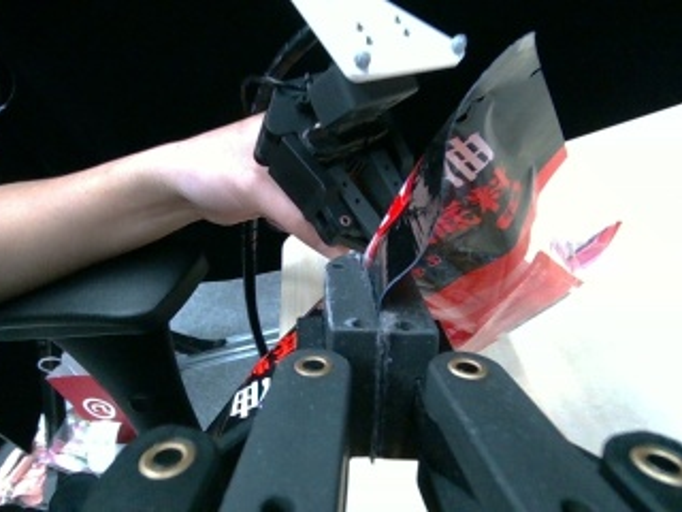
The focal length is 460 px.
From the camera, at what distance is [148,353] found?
1.256 feet

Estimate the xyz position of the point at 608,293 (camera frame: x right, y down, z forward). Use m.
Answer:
(0.153, 0.021, 0.272)

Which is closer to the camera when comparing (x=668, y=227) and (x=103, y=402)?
(x=668, y=227)

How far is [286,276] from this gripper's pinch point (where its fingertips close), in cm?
27.7

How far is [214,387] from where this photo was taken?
1188mm

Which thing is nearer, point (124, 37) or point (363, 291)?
point (363, 291)

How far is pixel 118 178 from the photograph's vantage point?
31.3 centimetres

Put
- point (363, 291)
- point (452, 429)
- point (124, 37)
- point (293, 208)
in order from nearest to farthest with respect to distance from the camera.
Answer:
point (452, 429), point (363, 291), point (293, 208), point (124, 37)

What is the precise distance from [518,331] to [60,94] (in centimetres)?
103.8

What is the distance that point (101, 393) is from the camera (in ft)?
3.328

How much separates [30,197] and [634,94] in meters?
0.998

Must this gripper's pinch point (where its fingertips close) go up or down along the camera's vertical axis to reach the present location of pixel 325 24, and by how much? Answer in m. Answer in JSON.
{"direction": "up", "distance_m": 0.097}

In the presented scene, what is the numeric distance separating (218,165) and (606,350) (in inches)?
9.48

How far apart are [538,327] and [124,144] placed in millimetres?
974

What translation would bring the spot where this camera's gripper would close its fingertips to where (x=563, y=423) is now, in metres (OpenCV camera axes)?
(0.101, 0.072, 0.110)

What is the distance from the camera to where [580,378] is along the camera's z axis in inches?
9.32

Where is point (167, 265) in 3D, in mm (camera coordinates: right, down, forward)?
(-125, 7, 328)

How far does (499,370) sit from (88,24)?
1036 mm

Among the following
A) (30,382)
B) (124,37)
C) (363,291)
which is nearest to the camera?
(363,291)

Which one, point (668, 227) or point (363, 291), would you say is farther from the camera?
point (668, 227)

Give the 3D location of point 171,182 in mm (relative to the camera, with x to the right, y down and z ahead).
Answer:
(-114, -49, 305)

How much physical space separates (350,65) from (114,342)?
29.5 centimetres

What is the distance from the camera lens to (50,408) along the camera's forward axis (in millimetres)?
1100

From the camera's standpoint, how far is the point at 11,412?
3.481ft

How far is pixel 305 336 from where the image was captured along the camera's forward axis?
9.4 centimetres

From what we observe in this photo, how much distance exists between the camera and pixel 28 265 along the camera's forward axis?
33.0 centimetres

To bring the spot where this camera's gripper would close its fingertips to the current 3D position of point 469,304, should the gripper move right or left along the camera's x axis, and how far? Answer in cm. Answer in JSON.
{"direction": "right", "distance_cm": 3.4}
